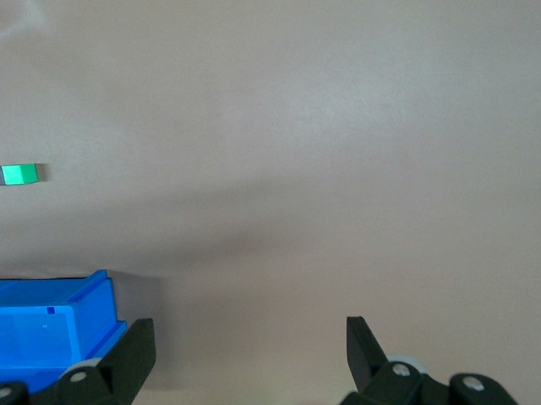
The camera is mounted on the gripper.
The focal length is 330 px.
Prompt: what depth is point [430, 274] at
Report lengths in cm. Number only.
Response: 63.0

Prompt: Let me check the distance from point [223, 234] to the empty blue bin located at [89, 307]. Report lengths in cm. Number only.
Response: 27.0

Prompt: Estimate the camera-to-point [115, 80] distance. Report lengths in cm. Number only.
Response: 59.7

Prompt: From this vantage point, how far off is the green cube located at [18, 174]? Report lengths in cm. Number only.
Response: 60.2

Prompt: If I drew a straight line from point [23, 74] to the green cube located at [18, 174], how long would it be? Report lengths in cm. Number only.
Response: 18.7

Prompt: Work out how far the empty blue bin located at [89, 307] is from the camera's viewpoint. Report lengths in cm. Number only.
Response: 57.8

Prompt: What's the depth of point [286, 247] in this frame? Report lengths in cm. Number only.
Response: 63.7

